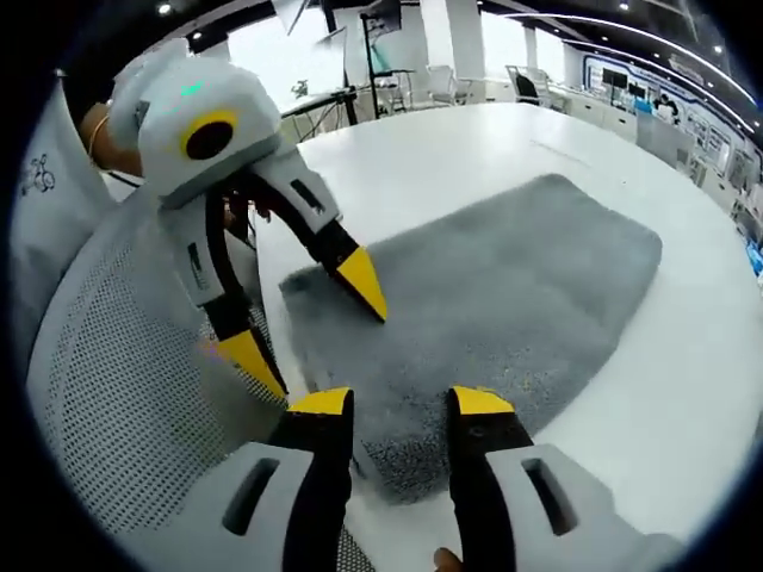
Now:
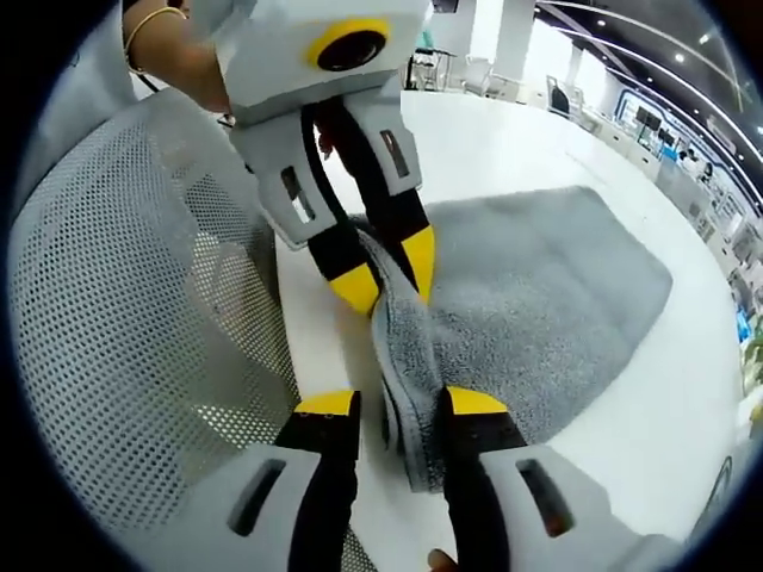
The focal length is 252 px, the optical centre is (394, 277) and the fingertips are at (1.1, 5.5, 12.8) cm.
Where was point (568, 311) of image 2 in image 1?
[537, 311]
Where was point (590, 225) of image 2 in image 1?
[557, 213]
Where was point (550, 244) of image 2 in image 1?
[514, 247]
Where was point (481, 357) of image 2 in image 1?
[441, 374]
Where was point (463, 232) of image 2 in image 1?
[421, 257]
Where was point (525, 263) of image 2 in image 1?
[487, 273]
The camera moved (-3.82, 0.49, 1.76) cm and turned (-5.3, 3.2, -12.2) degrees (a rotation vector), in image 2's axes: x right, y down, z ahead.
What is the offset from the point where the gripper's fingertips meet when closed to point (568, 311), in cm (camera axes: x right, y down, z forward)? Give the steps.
In image 1: (537, 311)
Lens distortion: too large to triangulate
Depth ≈ 15.0 cm
Right of the camera ≈ 12.6 cm
Down from the camera ≈ 2.5 cm
From the fingertips = (right, down, depth) - fingertips = (12.6, 2.5, 15.0) - (1.1, 5.5, 12.8) = (11.5, -3.0, 2.2) cm
Is that point where the fingertips would close? no
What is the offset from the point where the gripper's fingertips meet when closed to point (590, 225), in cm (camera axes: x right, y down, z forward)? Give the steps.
In image 1: (557, 213)
Lens distortion: too large to triangulate
Depth ≈ 21.3 cm
Right of the camera ≈ 21.8 cm
Down from the camera ≈ -5.8 cm
From the fingertips = (right, down, depth) - fingertips = (21.8, -5.8, 21.3) - (1.1, 5.5, 12.8) = (20.7, -11.3, 8.5) cm
Is that point where the fingertips would close? no
